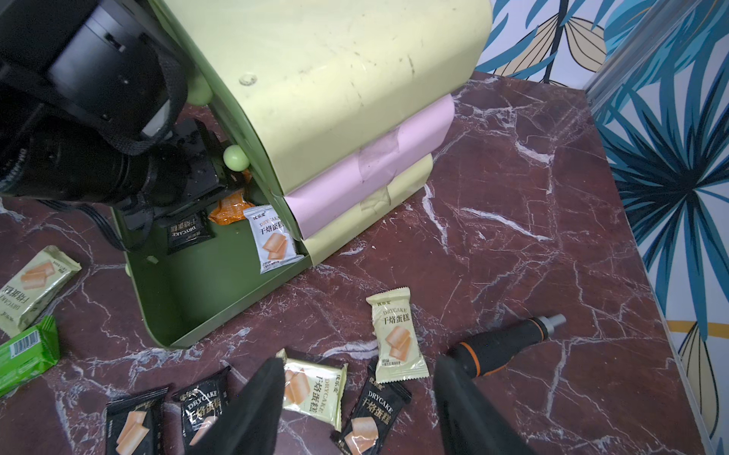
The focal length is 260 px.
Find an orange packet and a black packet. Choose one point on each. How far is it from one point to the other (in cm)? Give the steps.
Orange packet: at (231, 206), depth ≈ 33.3 cm
Black packet: at (133, 413), depth ≈ 24.4 cm
Gap across the image ≈ 19.7 cm
Depth gap = 33.3 − 24.4 = 8.9 cm
Distance = √(gap across the image² + depth gap²) = √(19.7² + 8.9²) = 21.6 cm
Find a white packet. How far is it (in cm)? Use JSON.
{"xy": [274, 242], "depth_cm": 31.6}
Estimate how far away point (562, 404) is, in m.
0.277
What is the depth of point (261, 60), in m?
0.143
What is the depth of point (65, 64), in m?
0.126
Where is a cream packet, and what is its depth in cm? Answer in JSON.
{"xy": [401, 364], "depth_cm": 26.8}
